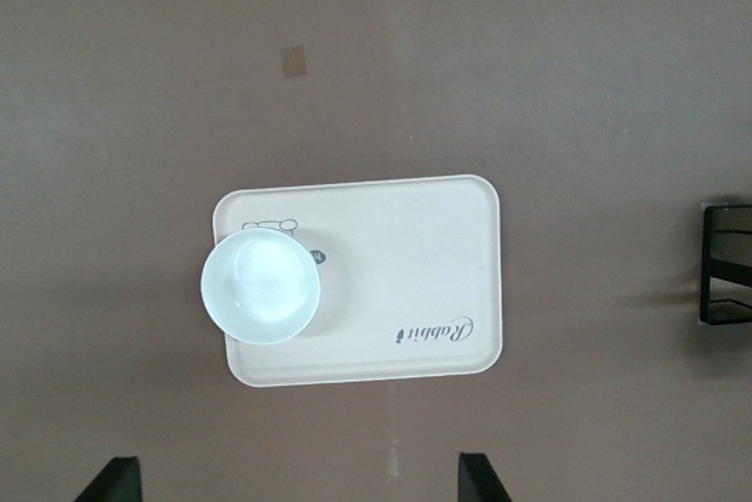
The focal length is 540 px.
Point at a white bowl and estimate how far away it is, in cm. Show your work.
Position in the image: (259, 284)
Edges: (201, 286), (320, 286)
Apparent span = 320 - 201 = 119 px
Actual span ~ 12.0 cm
Depth = focal length * actual span / apparent span = 540 * 12.0 / 119 = 54.5 cm
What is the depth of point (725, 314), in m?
0.59
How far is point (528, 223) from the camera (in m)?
0.58
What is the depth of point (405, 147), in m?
0.56
